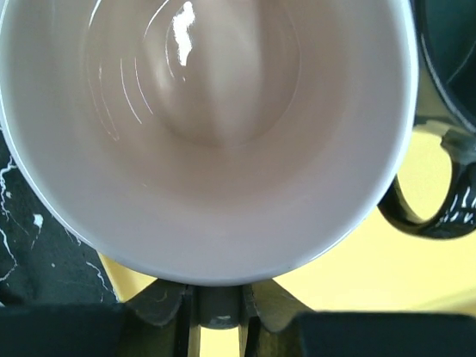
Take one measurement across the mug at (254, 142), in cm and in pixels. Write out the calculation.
True size ~ 9.0 cm
Endpoints: (7, 142), (408, 142)
Apparent size = 408 - 7 = 401 px
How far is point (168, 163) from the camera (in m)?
0.109
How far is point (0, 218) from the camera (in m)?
0.169
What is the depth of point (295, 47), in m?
0.110
